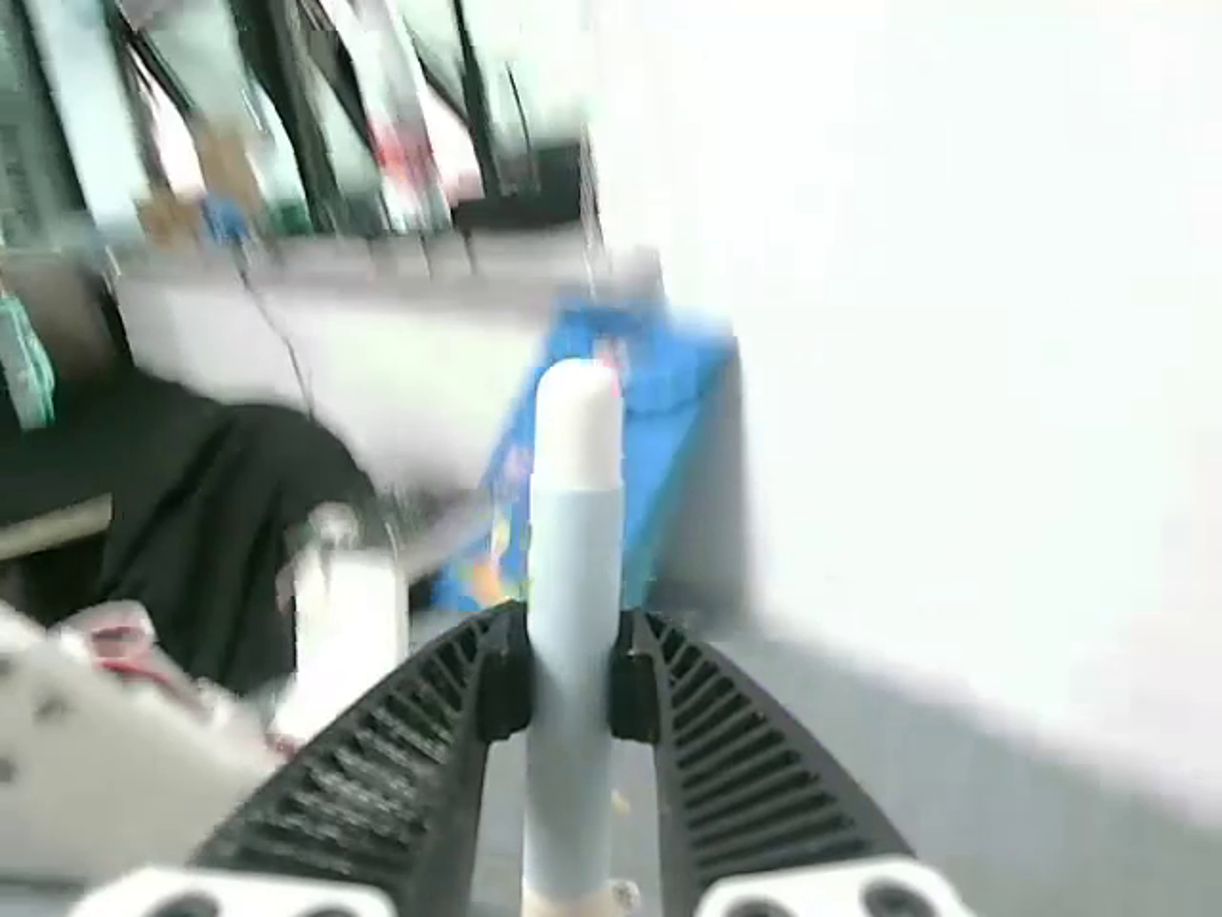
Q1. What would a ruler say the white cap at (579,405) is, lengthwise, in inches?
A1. 0.7 inches

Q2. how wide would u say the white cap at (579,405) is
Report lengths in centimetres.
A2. 1.2 centimetres

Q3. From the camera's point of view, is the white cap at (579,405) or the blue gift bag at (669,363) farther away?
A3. the blue gift bag

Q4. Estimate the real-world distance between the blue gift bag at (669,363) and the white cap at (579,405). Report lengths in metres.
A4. 0.552 metres

